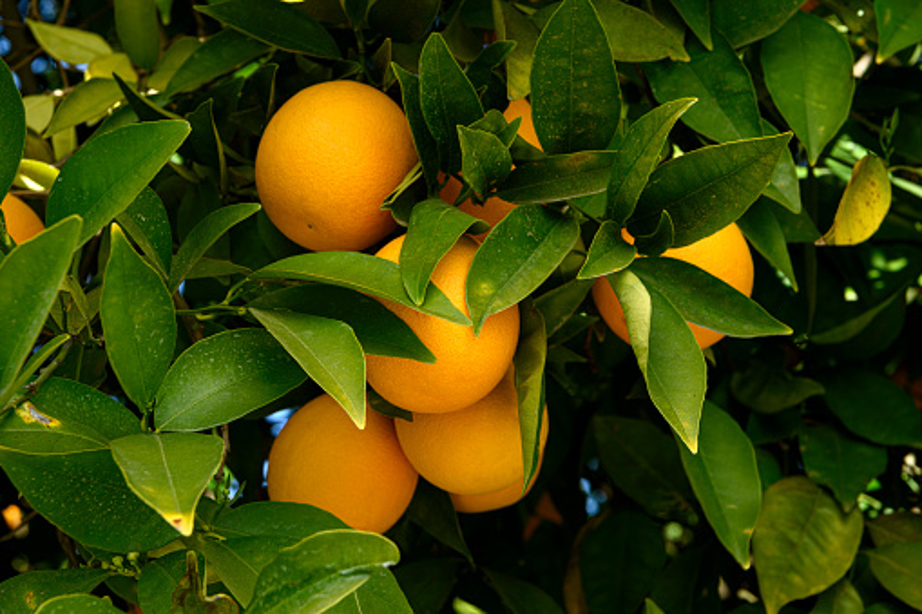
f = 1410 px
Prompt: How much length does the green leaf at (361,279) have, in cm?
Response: 9.0

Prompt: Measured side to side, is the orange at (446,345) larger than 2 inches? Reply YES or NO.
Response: YES.

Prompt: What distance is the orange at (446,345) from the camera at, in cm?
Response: 61.8

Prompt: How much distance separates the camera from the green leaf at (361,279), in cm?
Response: 58.0

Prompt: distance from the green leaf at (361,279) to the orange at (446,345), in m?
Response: 0.058

